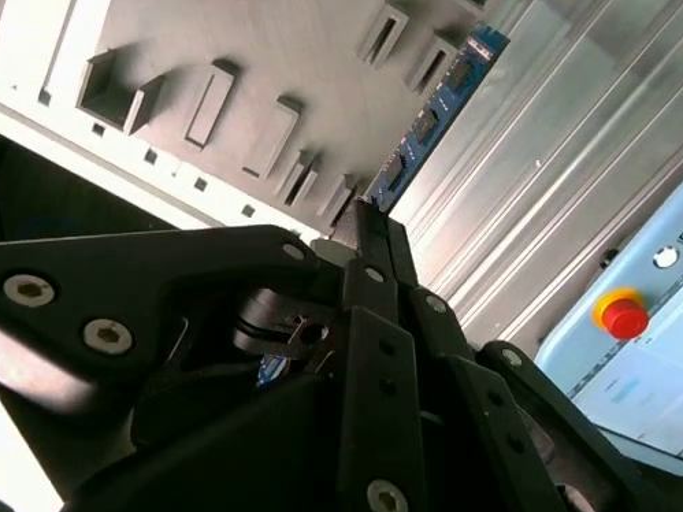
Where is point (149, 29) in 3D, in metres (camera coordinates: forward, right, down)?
(0.346, -0.121, -0.143)

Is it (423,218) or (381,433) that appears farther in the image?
(423,218)

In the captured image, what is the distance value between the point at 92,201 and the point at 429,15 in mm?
1120

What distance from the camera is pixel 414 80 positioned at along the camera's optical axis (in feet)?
1.143

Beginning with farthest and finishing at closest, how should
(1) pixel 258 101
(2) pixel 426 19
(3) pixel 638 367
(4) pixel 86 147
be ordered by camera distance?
(3) pixel 638 367
(4) pixel 86 147
(1) pixel 258 101
(2) pixel 426 19

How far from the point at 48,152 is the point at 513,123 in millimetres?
332

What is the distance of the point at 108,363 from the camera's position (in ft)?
0.228

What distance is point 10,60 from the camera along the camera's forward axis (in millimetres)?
365

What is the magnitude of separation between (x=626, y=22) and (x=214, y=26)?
0.851 ft

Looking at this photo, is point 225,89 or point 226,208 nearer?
point 225,89

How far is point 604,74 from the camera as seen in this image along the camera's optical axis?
0.362m

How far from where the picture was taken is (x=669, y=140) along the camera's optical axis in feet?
1.253

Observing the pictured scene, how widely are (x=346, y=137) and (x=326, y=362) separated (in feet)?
0.961

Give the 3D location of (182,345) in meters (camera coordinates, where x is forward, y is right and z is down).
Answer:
(0.099, -0.029, 0.017)

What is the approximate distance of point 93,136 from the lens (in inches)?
15.27

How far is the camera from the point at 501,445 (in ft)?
0.280

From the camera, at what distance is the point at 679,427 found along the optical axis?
1.549ft

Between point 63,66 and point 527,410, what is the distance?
374 millimetres

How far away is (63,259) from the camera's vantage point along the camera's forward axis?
83mm

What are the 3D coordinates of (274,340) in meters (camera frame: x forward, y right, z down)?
(0.115, -0.014, 0.018)

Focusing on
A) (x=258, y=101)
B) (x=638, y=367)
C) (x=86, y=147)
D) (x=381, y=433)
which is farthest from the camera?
(x=638, y=367)

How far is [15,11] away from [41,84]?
45 millimetres
